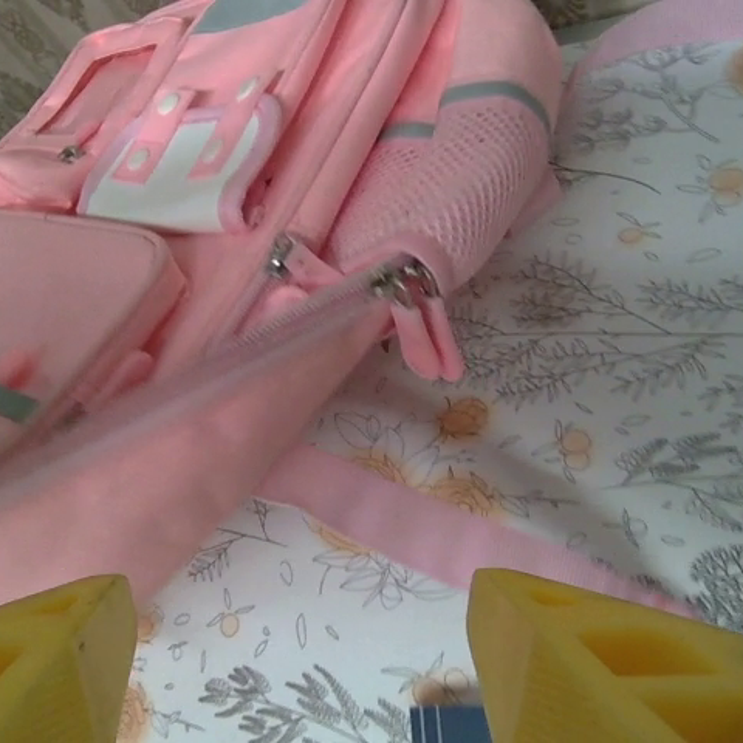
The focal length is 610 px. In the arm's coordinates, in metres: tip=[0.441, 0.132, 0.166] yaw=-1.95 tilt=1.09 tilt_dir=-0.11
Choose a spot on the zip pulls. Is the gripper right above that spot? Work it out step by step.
Zip pulls: pixel (406, 287)
Spot straight below the gripper: (496, 690)
Offset right in the picture ~ 0.013 m (measured in the arm's xy plane; from this camera angle, the point appears left of the landing spot)
Offset up in the picture ~ 0.096 m
Picture right, in the arm's axes = (cos(yaw), sin(yaw)) = (cos(-1.95), sin(-1.95)) = (-0.370, -0.929)
Picture up, in the arm's axes = (-sin(yaw), cos(yaw)) = (0.929, -0.370)
Move = offset right * picture right + offset up * picture up = 0.013 * (-0.370, -0.929) + 0.096 * (0.929, -0.370) = (0.084, -0.048) m
Goal = tip + move = (0.441, 0.132) + (0.084, -0.048) = (0.525, 0.084) m
Length of the move = sqrt(0.084**2 + (-0.048)**2) = 0.097 m
Lined up (within 0.02 m)? 0.097 >= 0.02, so no
